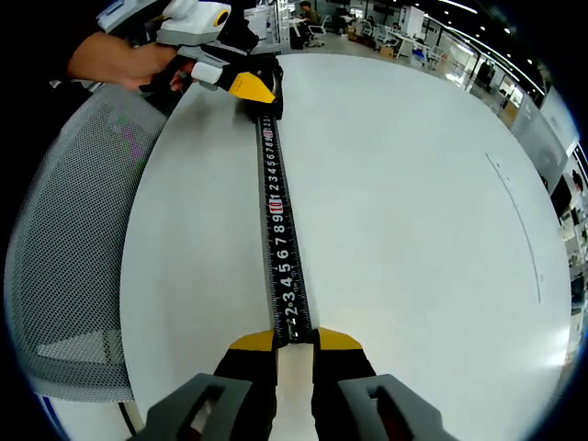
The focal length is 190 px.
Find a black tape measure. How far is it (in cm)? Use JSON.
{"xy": [292, 326], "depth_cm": 10.7}
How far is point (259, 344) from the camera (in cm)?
8.2
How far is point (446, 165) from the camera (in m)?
0.181
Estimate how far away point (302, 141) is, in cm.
19.2
